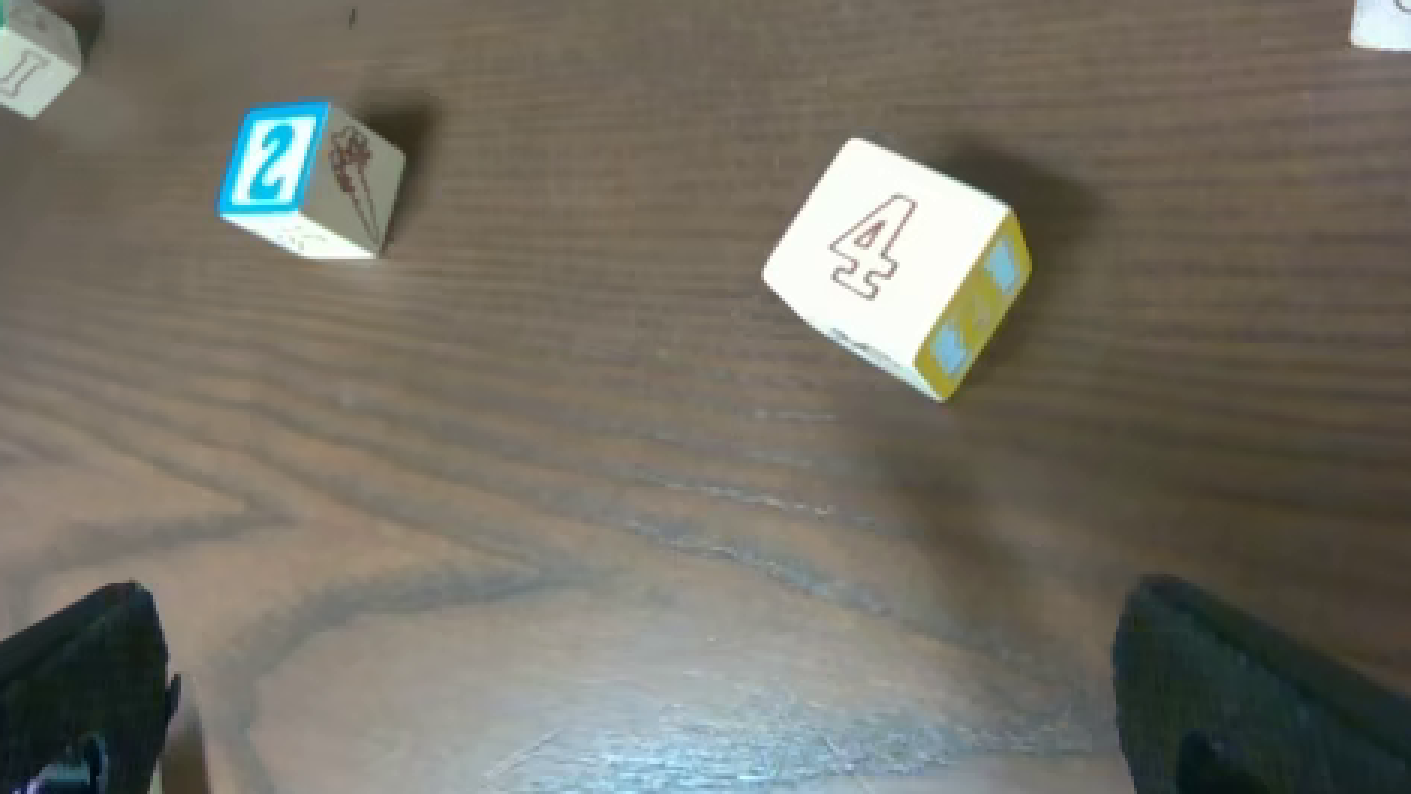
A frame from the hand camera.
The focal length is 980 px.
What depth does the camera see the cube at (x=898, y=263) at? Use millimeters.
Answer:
156mm.
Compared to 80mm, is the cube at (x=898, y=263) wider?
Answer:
No.
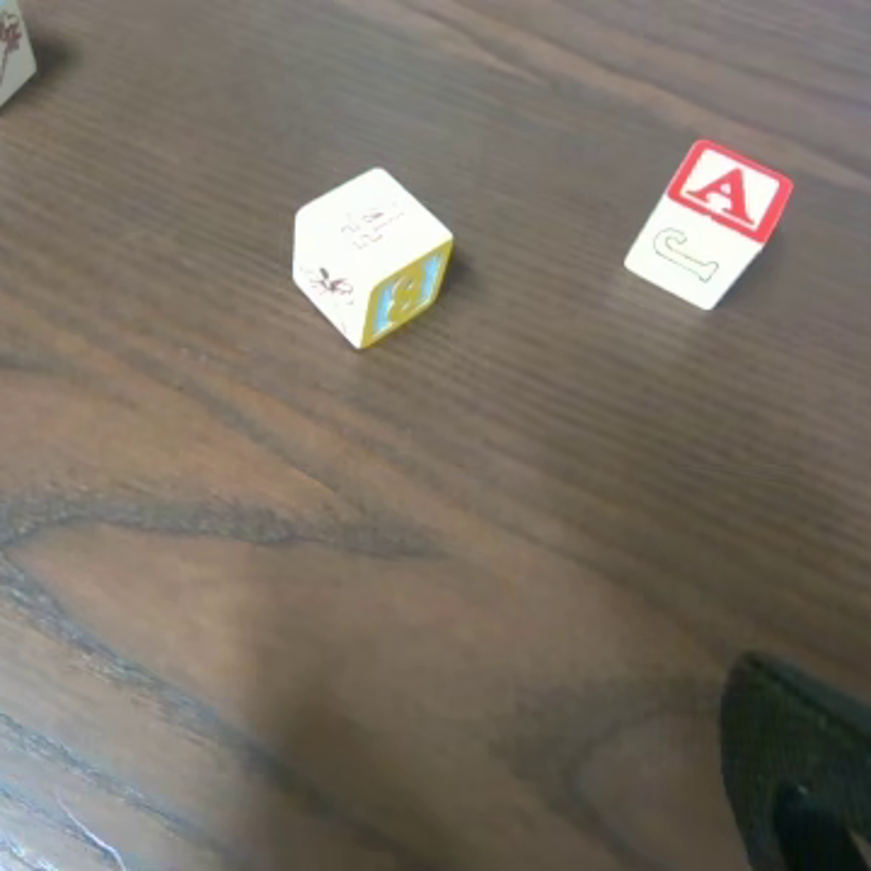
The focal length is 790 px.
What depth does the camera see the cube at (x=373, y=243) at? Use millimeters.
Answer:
201mm.
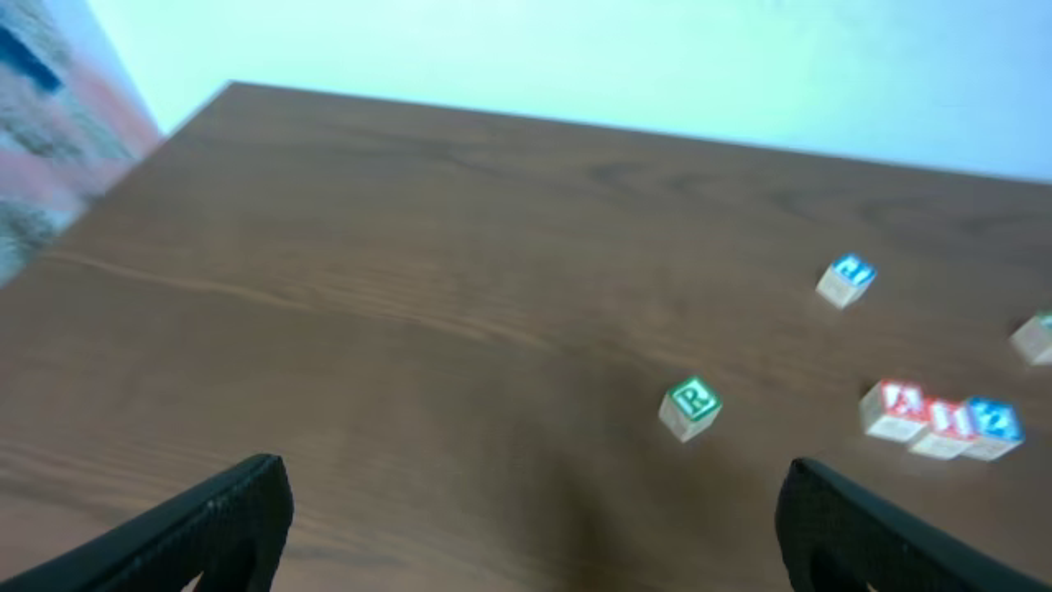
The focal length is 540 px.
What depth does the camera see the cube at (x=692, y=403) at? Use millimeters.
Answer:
383mm.
